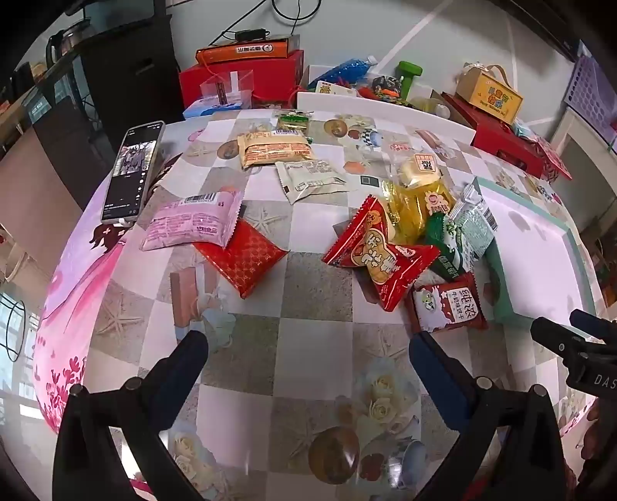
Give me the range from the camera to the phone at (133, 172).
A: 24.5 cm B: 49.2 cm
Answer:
A
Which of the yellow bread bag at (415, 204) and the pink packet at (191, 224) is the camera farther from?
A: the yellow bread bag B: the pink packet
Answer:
A
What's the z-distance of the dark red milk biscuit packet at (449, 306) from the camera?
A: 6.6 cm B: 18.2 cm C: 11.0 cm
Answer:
B
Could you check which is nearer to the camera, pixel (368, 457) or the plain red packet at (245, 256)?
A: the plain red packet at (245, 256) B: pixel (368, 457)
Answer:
B
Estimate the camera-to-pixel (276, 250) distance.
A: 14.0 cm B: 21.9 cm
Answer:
B
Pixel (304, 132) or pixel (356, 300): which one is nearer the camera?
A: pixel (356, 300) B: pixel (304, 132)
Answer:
A
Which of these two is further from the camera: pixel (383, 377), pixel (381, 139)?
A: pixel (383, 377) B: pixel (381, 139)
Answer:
B
